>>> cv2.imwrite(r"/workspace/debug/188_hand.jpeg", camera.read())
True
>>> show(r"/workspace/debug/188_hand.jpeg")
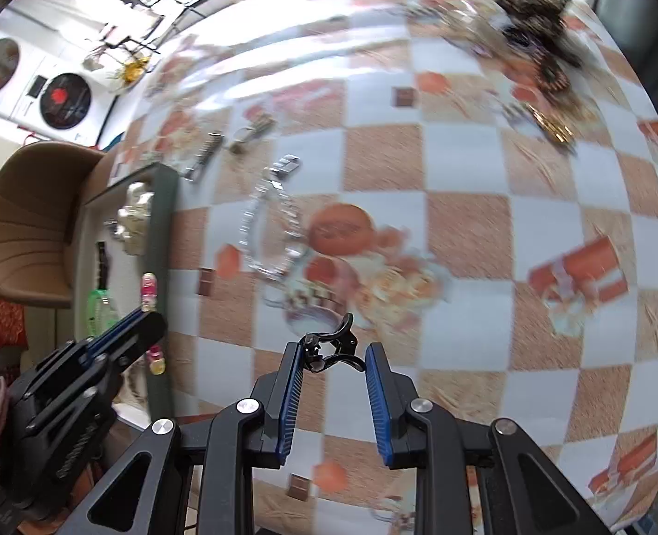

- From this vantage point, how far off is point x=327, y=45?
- 25.2 cm
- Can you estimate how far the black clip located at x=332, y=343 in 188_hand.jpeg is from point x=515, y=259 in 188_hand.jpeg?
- 14.6 cm
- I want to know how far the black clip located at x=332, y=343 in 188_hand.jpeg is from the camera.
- 12.3 cm
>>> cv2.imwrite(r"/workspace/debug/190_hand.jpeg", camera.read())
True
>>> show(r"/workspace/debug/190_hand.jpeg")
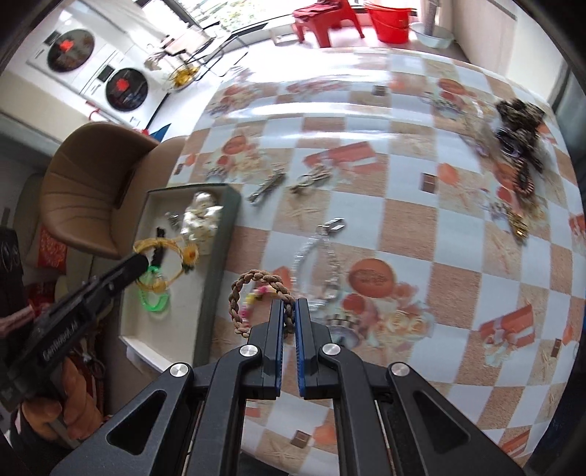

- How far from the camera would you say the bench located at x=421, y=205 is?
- 22.4 cm
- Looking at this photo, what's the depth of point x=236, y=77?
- 40.4 cm
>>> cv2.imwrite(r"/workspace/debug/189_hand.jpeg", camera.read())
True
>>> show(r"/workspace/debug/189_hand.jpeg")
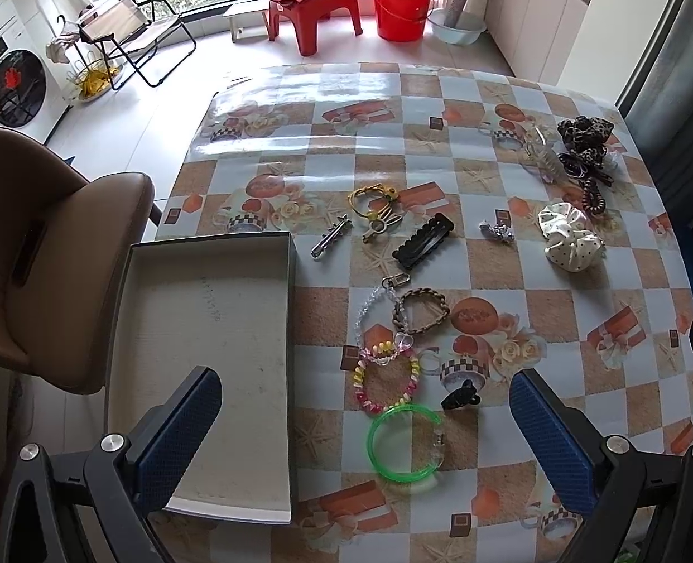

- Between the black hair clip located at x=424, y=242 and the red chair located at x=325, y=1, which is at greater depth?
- the red chair
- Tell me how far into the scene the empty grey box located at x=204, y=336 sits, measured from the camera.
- 34.9 cm
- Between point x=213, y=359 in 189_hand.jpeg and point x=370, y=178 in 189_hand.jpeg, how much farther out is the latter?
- 8.6 cm
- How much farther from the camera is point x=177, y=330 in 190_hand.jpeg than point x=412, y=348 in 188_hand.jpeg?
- 12.0 cm
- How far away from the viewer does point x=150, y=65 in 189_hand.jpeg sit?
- 160.4 cm
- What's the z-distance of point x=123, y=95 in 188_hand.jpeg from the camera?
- 157.0 cm
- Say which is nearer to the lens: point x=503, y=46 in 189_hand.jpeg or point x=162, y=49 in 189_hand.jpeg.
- point x=503, y=46 in 189_hand.jpeg
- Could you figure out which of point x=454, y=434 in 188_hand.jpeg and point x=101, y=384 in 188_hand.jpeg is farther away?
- point x=101, y=384 in 188_hand.jpeg
